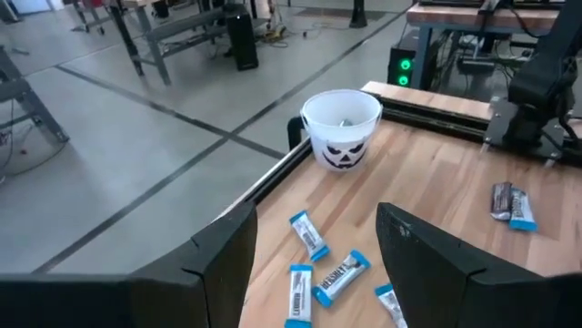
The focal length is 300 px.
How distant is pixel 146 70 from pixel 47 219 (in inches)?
94.75

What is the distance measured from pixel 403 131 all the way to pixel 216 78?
2.94 metres

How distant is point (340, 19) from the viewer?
454.3 cm

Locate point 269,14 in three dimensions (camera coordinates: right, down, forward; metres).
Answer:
(-0.372, -2.421, 4.661)

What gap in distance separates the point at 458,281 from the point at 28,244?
7.488 feet

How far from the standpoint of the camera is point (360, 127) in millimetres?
520

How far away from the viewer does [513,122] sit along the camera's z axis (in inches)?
22.67

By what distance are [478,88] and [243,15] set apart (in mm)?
2332

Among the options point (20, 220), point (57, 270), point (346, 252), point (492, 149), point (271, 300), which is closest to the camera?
point (271, 300)

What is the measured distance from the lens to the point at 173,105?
2.87m

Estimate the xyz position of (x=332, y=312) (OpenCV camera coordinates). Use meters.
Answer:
(0.052, 0.193, 0.389)

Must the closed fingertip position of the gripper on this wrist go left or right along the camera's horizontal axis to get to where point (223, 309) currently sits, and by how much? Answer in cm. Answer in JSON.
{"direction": "left", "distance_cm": 2.7}

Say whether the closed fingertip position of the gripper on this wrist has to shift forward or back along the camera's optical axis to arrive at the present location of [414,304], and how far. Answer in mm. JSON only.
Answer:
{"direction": "back", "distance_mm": 29}

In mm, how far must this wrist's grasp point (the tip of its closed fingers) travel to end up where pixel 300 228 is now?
380

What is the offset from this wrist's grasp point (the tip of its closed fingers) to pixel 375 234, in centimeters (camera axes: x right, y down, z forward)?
(12.3, 9.1, 36.6)

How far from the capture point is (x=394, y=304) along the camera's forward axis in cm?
37.6

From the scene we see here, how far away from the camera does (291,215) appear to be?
52.3 cm

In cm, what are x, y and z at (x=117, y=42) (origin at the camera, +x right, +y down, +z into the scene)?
(-283.4, -200.3, 471.2)

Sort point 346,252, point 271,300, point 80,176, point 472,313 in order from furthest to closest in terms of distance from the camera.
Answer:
point 80,176, point 346,252, point 271,300, point 472,313

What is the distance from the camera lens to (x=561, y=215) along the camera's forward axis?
0.47 metres

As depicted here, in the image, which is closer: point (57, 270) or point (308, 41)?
point (57, 270)

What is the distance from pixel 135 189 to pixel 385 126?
1794mm

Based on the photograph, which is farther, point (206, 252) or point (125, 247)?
point (125, 247)

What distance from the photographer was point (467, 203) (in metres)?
0.50

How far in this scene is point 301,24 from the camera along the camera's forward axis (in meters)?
4.57

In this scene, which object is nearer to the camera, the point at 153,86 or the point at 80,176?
the point at 80,176

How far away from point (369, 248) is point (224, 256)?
0.42 m
